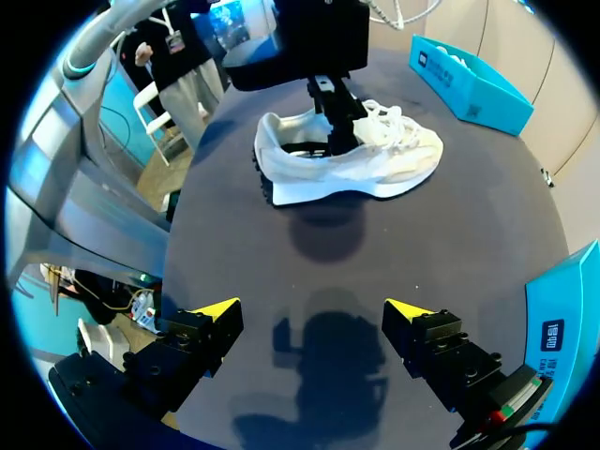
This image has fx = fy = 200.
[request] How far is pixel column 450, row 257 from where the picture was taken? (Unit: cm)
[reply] 23.1 centimetres
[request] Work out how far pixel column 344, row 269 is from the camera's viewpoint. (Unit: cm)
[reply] 24.4 centimetres
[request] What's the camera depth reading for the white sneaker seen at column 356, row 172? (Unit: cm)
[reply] 22.9 centimetres
